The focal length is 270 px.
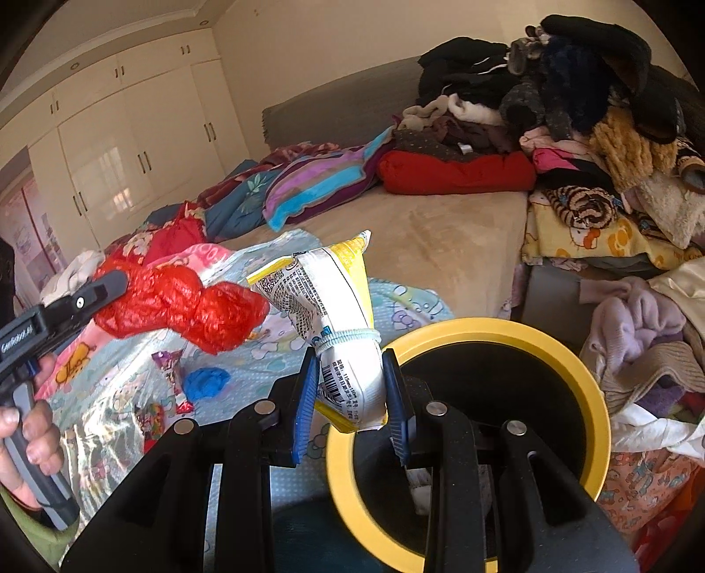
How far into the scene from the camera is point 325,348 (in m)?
0.11

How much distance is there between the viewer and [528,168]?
62.7 centimetres

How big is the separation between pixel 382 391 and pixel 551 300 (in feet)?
2.57

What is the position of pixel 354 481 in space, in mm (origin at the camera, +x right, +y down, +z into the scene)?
(4, 159, 183)

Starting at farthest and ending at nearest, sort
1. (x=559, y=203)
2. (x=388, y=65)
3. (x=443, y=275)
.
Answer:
(x=388, y=65) > (x=559, y=203) > (x=443, y=275)

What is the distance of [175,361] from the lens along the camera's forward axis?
0.34m

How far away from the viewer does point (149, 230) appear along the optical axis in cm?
131.8

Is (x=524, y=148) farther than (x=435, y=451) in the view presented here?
Yes

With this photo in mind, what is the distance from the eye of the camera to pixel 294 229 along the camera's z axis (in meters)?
0.79

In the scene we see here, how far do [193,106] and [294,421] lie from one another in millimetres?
3305

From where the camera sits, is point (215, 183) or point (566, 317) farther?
point (215, 183)

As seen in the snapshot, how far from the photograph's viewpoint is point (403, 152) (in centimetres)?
77.8

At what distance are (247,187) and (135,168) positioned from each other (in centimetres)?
209.1

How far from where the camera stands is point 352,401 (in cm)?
10.2

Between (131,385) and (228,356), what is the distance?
0.814ft

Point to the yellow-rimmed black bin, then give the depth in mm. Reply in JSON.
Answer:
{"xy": [573, 362], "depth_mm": 206}

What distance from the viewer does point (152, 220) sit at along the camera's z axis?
1.39 m

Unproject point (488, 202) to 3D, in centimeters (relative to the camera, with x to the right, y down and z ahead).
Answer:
(38.1, -24.0, 64.9)
